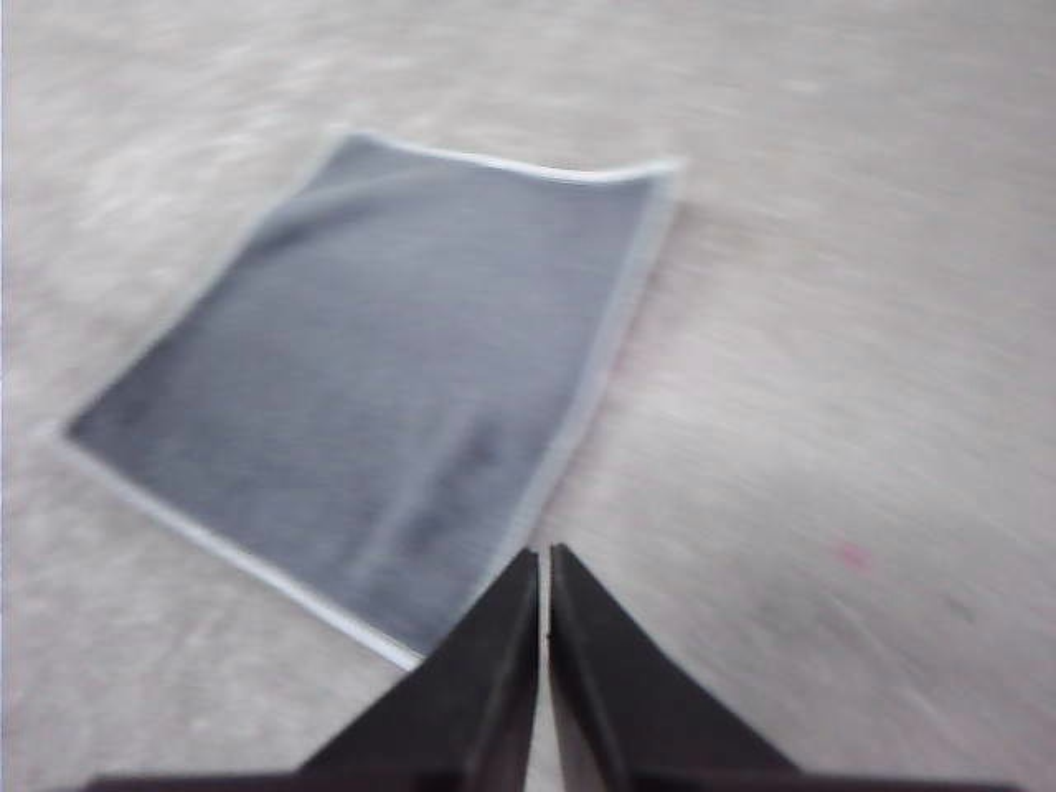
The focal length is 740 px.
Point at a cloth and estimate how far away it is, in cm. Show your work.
Location: (388, 370)
Edges: (230, 562), (561, 170)
Size in the image = sqrt((561 - 230)^2 + (562 - 170)^2) = 513 px
Real size: about 25.7 cm
Distance = focal length * real size / size in the image = 740 * 25.7 / 513 = 37.1 cm
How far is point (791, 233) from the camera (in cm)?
36.1
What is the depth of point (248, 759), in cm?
27.0
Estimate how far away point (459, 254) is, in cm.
38.7
